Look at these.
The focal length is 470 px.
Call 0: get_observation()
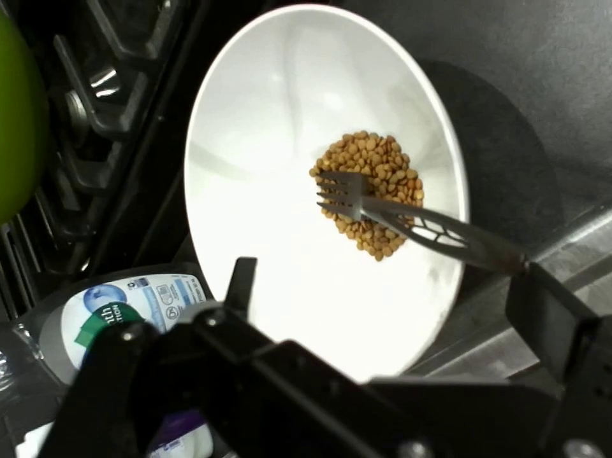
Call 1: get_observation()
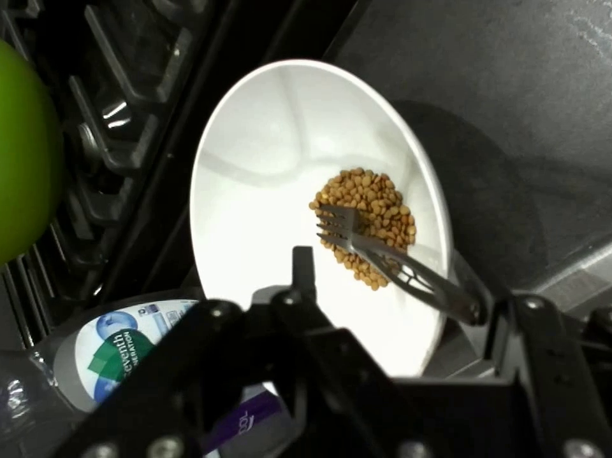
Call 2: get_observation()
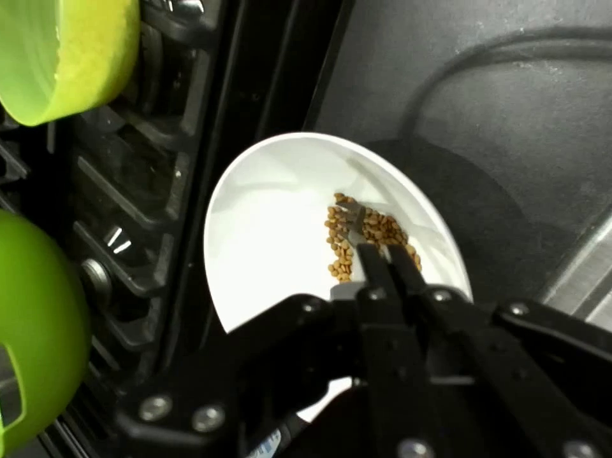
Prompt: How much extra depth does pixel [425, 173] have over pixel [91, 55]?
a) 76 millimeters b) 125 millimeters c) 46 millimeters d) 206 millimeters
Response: c

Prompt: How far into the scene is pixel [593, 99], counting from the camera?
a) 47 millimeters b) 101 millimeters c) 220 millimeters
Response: c

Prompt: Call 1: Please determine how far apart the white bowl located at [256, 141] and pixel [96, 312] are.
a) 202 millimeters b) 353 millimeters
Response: a

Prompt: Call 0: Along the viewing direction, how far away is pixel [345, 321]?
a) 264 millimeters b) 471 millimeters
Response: a

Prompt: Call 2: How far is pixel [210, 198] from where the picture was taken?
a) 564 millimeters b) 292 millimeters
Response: b

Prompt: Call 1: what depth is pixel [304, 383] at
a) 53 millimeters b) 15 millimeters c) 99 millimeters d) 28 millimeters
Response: c

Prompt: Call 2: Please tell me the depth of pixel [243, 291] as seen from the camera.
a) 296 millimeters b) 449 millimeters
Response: a

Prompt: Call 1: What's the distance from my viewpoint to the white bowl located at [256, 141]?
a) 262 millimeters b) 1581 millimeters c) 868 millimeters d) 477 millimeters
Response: a

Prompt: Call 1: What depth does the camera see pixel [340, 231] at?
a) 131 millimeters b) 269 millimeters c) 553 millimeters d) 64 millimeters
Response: b

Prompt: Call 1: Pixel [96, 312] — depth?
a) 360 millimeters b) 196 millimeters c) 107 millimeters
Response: a

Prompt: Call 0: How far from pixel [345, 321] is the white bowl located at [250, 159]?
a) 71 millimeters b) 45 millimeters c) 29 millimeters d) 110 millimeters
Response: d

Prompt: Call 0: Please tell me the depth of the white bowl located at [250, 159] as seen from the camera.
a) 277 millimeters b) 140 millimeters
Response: a

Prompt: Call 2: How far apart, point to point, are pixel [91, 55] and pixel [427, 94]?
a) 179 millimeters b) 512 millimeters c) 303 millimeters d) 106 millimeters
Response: a

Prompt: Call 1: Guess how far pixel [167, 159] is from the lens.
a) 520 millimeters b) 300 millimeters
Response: b

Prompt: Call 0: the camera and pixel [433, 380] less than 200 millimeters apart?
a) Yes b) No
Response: a

